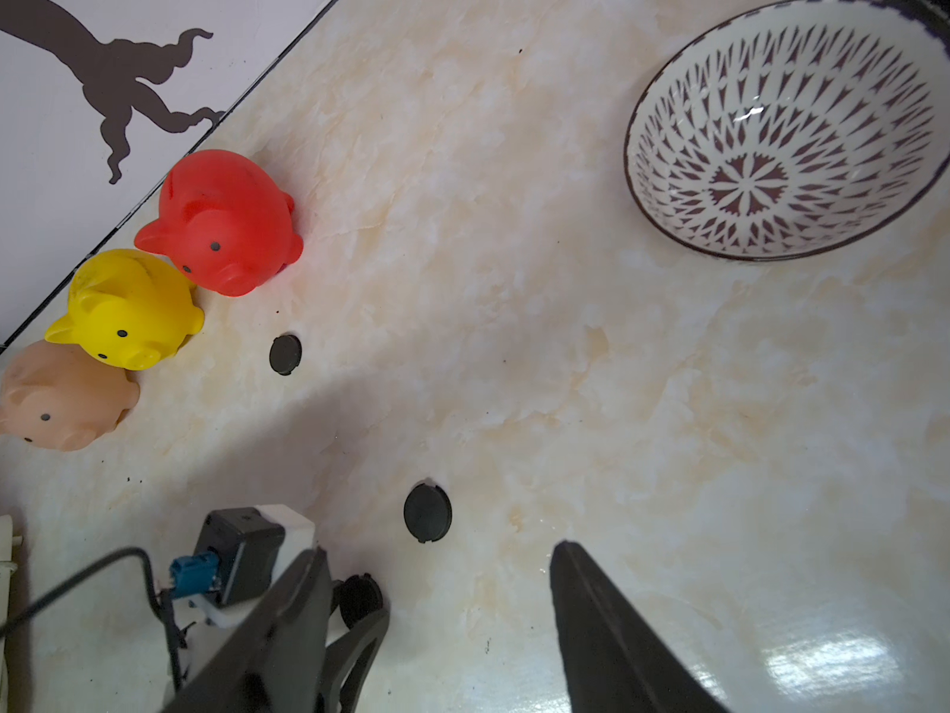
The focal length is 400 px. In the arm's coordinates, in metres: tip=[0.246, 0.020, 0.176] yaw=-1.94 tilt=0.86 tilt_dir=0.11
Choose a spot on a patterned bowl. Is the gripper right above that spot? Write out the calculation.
Patterned bowl: at (791, 129)
Spot straight below the gripper: (576, 506)
Gap right in the image ≈ 0.128 m
Gap up in the image ≈ 0.179 m
Image right, in the arm's axes = (cos(yaw), sin(yaw)) = (cos(-1.94), sin(-1.94)) = (-0.361, -0.933)
Image up, in the arm's axes = (-sin(yaw), cos(yaw)) = (0.933, -0.361)
Move = gap right × image right + gap up × image up = 0.128 × (-0.361, -0.933) + 0.179 × (0.933, -0.361) = (0.121, -0.184) m
Target = tip + move = (0.246, 0.020) + (0.121, -0.184) = (0.367, -0.164) m
Length of the move = √(0.121² + (-0.184)²) = 0.220 m
Lined up (within 0.02 m)? 0.220 ≥ 0.02, so no
